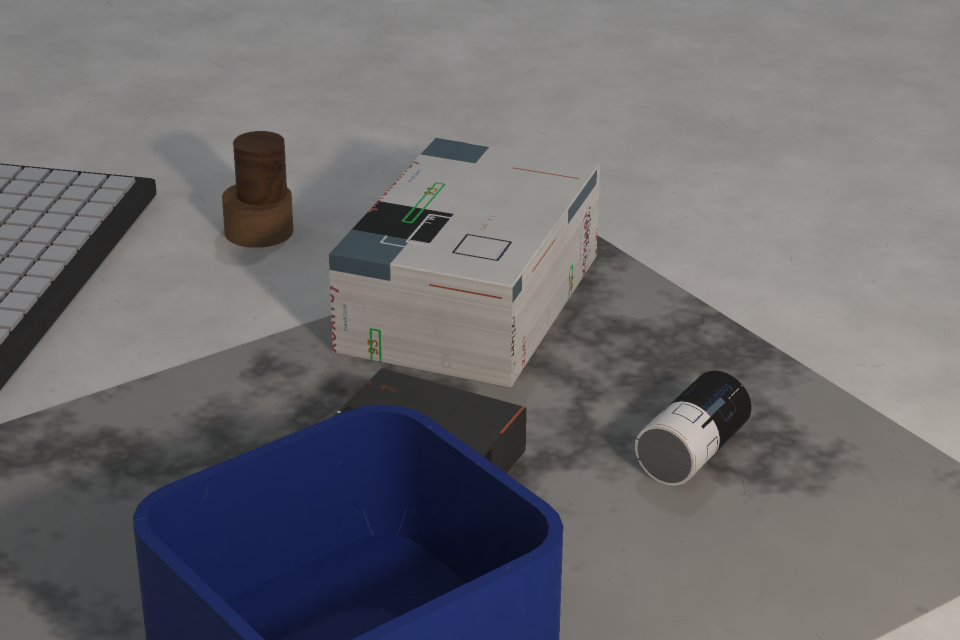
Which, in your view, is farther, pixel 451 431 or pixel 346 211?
pixel 346 211

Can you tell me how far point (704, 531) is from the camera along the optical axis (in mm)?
866

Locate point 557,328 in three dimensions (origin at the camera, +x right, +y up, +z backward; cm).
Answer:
(4.3, -0.5, -102.7)

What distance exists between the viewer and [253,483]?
79.8 cm

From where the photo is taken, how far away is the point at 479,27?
1421mm

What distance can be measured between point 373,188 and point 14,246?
0.232m

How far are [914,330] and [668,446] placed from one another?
21.6 cm

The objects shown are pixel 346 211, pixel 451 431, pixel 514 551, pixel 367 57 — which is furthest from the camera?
pixel 367 57

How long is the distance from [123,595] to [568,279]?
0.339 meters

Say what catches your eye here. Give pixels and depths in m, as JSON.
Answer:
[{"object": "cylinder", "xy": [260, 167], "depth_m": 1.091}, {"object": "box", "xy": [465, 261], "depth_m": 0.964}]

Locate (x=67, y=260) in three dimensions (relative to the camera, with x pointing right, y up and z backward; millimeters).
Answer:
(-238, 34, -1061)

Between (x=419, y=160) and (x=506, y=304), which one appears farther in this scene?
(x=419, y=160)

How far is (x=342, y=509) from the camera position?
2.753 ft

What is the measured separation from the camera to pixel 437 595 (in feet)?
2.689

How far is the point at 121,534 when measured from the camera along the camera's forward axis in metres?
0.862

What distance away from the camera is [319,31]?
1.412 meters

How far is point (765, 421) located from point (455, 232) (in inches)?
7.62

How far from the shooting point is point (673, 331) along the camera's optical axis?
3.362 feet
